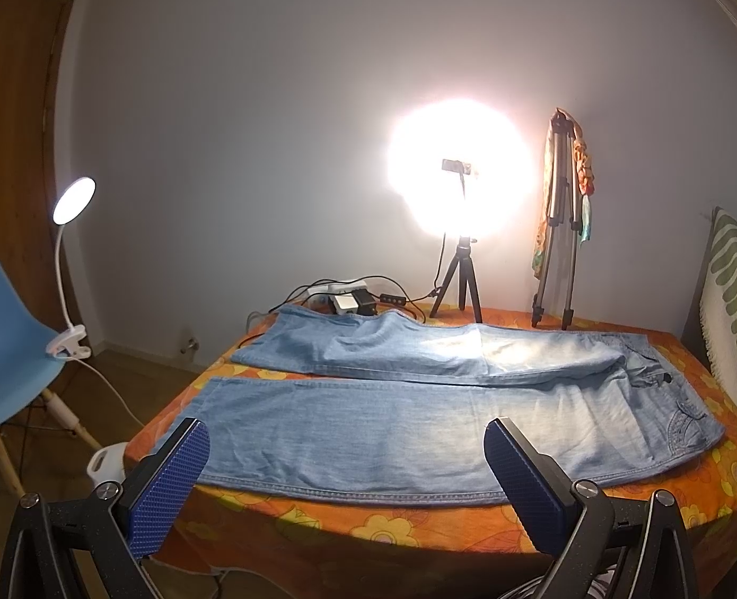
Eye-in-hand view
Operator: Tell me the distance between the camera and pixel (355, 94).
[1] 90.4 inches
[2] 47.3 inches
[3] 24.8 inches
Robot: 3
Operator: Tell me the distance between the camera and pixel (102, 209).
[1] 24.3 inches
[2] 16.8 inches
[3] 35.2 inches
[4] 50.9 inches
Robot: 3
Operator: Tell me the distance between the camera and pixel (83, 421).
[1] 29.5 inches
[2] 8.2 inches
[3] 56.0 inches
[4] 15.6 inches
Robot: 1
Operator: Tell me the distance between the camera and pixel (526, 550).
[1] 8.4 inches
[2] 17.6 inches
[3] 25.5 inches
[4] 12.2 inches
Robot: 1
Operator: Tell me the distance between the camera and pixel (366, 354).
[1] 30.6 inches
[2] 43.9 inches
[3] 63.1 inches
[4] 21.3 inches
Robot: 4
